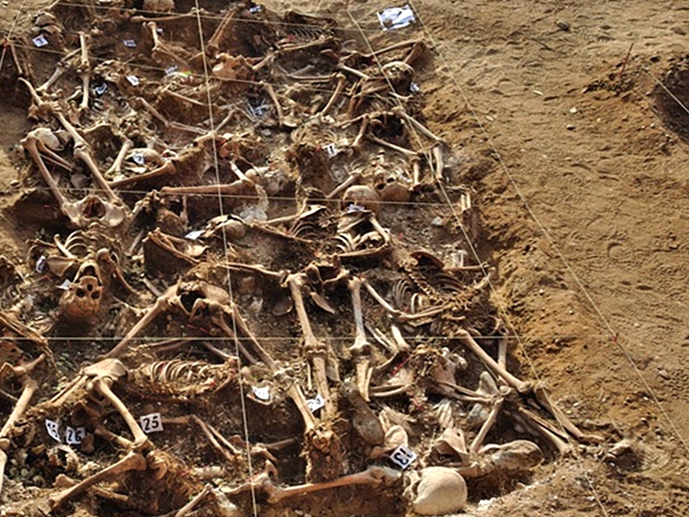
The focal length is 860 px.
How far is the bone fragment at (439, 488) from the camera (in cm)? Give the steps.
Edges: (411, 501), (466, 501)
Actual size: about 33.5 cm
Apparent size = 466 - 411 = 55 px
Distance = focal length * actual size / apparent size = 860 * 33.5 / 55 = 523.8 cm
